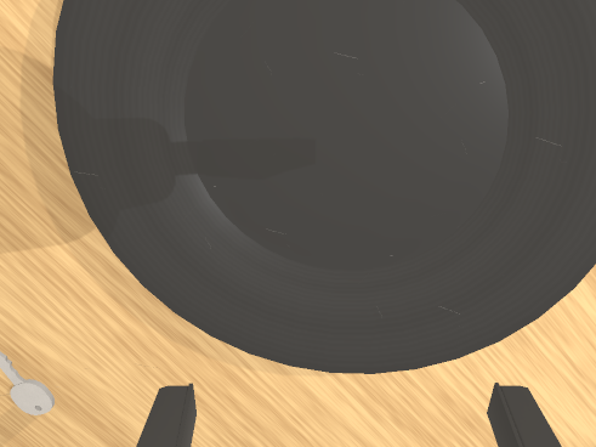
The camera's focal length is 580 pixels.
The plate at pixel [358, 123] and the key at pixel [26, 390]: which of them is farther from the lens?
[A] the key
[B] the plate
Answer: [A]
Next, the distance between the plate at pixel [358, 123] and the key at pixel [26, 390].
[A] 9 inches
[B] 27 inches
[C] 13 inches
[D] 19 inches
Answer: [A]
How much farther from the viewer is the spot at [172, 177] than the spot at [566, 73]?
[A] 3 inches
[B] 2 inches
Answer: [B]
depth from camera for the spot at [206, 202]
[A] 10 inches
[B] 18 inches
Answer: [A]
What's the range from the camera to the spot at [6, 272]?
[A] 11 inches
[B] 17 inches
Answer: [A]
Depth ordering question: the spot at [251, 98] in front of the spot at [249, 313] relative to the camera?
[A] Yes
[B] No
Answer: [A]
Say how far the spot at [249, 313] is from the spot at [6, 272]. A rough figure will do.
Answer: 5 inches
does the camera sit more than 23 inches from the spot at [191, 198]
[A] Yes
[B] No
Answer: [B]
